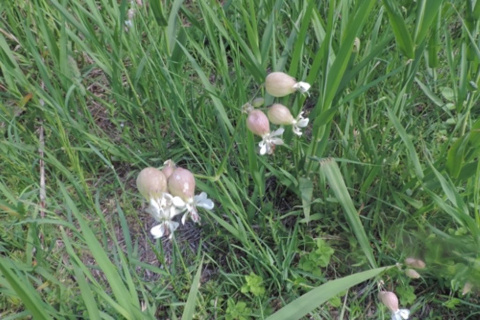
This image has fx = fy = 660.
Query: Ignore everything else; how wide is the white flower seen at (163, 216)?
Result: Around 19 mm
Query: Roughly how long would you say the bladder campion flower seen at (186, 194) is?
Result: Around 26 mm
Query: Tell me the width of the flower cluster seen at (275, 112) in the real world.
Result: Around 30 mm
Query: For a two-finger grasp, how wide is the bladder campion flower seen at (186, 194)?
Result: Around 15 mm
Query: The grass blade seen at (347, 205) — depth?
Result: Around 328 mm
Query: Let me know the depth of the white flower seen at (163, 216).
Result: Around 298 mm
